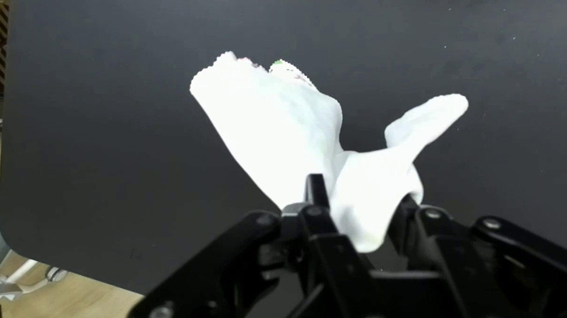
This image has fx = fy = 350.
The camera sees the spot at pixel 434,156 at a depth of 37.9 cm.
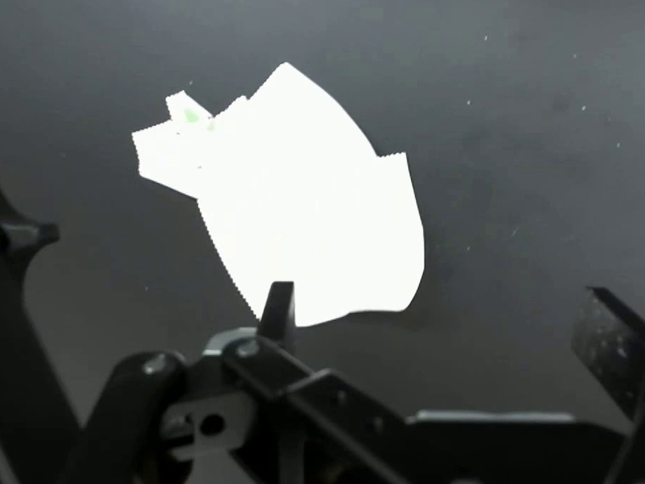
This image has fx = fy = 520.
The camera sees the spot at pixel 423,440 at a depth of 7.8 cm.
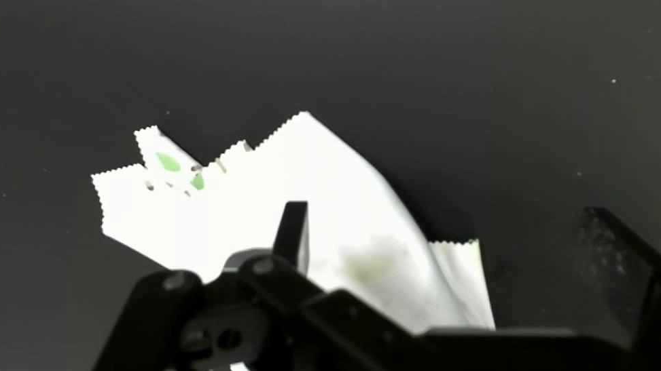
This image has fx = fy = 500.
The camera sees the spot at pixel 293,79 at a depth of 21.7 cm.
